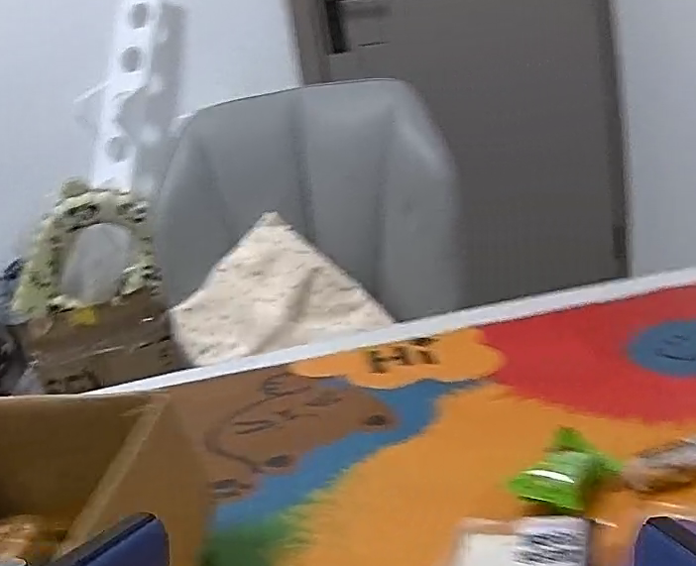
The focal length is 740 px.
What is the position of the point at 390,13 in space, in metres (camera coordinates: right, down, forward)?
(0.104, -0.716, 1.882)

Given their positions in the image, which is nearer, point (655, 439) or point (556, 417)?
point (655, 439)

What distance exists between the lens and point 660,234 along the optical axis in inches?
73.85

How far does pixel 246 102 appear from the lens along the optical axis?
1.18 metres

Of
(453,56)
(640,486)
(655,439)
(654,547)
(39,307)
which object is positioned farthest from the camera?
(453,56)

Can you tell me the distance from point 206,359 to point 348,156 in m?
0.37

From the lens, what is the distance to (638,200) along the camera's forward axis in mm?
2000

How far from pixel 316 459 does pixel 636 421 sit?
0.674 feet

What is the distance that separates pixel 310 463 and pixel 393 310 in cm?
67.0

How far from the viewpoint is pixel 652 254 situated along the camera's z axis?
1949mm

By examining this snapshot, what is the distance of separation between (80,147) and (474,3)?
113.1 cm

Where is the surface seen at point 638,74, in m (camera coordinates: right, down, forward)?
(0.760, -0.567, 1.823)

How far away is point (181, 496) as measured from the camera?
34.7 centimetres

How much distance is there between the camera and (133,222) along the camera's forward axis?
167.5cm

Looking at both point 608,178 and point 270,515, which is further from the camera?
point 608,178

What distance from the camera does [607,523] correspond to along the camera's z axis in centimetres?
35.4

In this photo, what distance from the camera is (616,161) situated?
2048 millimetres

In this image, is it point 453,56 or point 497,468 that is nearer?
point 497,468

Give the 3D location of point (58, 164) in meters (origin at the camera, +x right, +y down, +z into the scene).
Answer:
(-0.810, -0.341, 1.953)

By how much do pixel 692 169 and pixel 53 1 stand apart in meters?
1.69

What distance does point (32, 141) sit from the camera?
192.5 centimetres

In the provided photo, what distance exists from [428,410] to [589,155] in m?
1.73

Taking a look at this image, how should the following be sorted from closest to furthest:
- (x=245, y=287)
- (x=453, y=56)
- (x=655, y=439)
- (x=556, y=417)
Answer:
(x=655, y=439) → (x=556, y=417) → (x=245, y=287) → (x=453, y=56)
